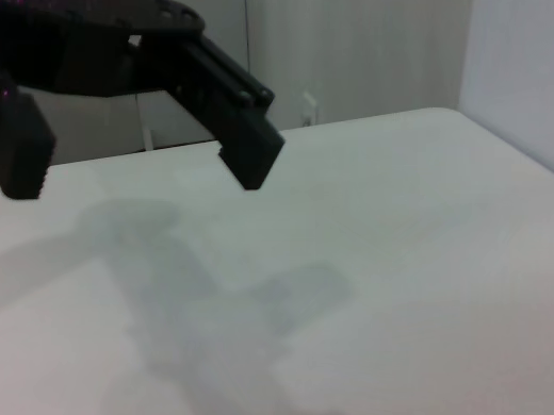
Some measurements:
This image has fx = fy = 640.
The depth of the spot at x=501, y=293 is 47.5 cm.
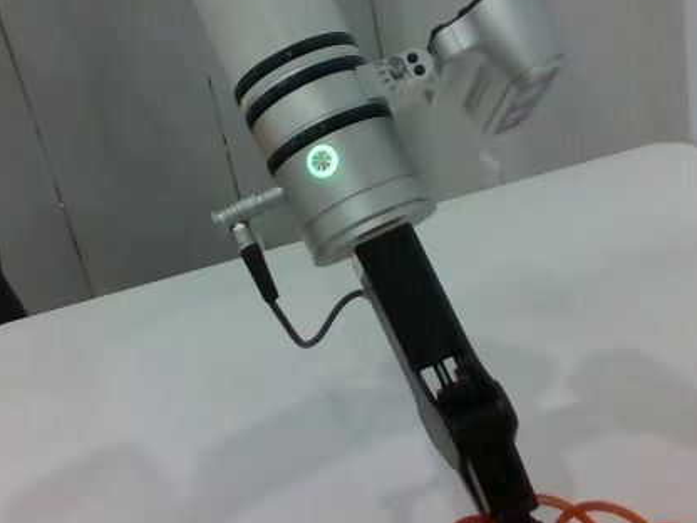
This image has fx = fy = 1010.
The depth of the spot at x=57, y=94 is 187.8 cm.
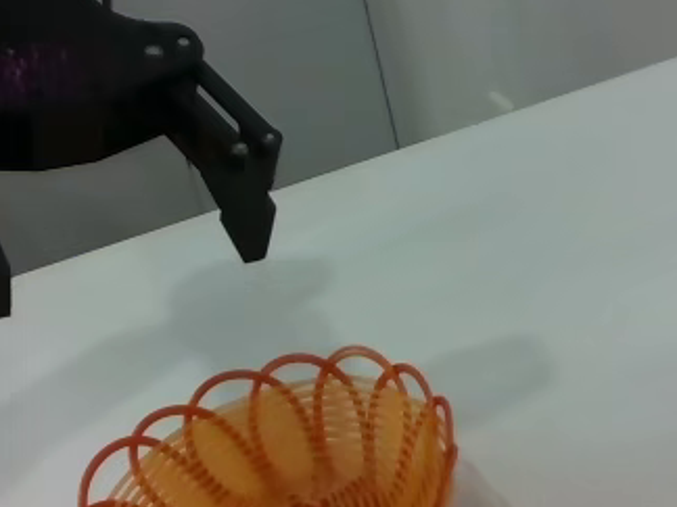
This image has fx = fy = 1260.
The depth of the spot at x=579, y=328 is 59.3 cm.
